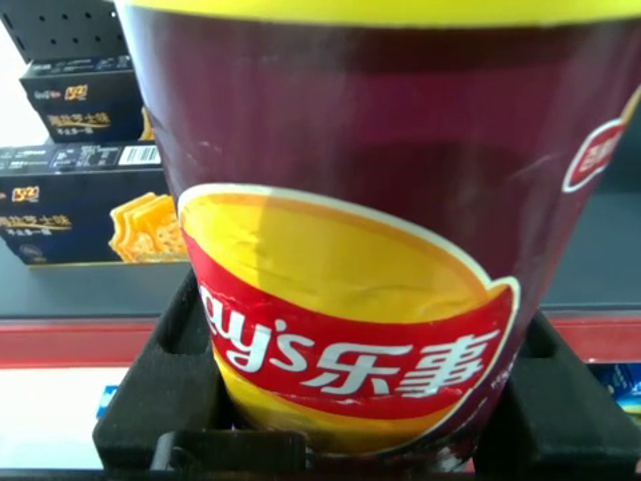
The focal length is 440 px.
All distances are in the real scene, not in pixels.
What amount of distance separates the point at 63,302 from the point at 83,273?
3.0 cm

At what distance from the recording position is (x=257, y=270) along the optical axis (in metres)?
0.06

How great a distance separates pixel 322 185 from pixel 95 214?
12.79 inches

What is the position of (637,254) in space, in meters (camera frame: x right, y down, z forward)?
(0.272, 0.012, 0.384)

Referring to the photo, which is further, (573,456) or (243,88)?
(573,456)

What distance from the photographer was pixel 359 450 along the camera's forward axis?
7.3 centimetres

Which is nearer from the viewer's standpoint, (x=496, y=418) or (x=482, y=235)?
(x=482, y=235)

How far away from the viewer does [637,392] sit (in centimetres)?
61.0

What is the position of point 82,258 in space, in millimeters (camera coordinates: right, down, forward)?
(-203, 15, 364)

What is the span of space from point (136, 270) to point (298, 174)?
1.180ft

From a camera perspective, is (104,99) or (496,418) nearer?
(496,418)

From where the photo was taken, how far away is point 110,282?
1.185 ft

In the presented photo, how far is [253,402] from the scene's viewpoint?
2.88 inches

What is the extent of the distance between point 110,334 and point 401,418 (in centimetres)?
33.3

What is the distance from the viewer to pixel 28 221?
325 mm

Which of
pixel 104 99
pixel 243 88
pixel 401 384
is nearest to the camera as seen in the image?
pixel 243 88

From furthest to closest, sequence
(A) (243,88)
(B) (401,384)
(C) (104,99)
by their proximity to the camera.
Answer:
1. (C) (104,99)
2. (B) (401,384)
3. (A) (243,88)

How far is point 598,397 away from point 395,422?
3.8 centimetres

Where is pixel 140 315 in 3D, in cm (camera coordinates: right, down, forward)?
(-14.3, 6.0, 34.3)

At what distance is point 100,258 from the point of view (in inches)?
14.36

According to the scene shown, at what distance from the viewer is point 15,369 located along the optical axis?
0.35m

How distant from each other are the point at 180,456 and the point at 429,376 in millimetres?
37

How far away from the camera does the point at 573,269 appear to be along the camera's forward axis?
376 mm
